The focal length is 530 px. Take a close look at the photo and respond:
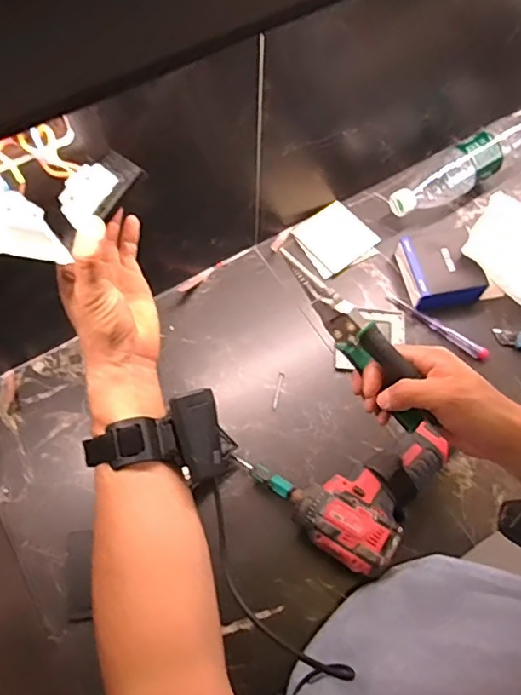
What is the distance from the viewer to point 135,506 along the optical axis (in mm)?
379

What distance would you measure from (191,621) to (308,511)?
0.659ft

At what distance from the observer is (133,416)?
1.345 ft

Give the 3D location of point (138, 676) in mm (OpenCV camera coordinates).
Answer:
(-77, 206, 321)

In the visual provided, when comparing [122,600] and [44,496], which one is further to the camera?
[44,496]

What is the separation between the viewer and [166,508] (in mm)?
389

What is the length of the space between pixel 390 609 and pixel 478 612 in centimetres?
9.0

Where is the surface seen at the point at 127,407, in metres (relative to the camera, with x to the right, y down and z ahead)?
(-0.106, 0.048, 0.412)

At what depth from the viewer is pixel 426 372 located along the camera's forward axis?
17.09 inches

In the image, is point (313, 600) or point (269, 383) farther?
point (269, 383)

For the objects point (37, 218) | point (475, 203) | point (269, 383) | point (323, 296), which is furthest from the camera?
point (475, 203)

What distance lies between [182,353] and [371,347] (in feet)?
0.96

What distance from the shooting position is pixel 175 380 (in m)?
0.64

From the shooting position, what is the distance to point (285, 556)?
57.0cm

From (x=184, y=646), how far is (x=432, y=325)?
0.48 metres

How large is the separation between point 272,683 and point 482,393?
354 millimetres

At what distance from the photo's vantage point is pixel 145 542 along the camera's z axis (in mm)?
368

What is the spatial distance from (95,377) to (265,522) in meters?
0.28

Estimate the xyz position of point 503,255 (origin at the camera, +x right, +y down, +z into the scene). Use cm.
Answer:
(30.8, -11.7, 67.7)

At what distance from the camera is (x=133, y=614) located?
1.125 ft

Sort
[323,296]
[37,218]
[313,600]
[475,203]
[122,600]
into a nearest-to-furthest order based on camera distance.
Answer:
[122,600] → [37,218] → [323,296] → [313,600] → [475,203]

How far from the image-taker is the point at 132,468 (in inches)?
15.42

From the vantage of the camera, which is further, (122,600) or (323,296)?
(323,296)
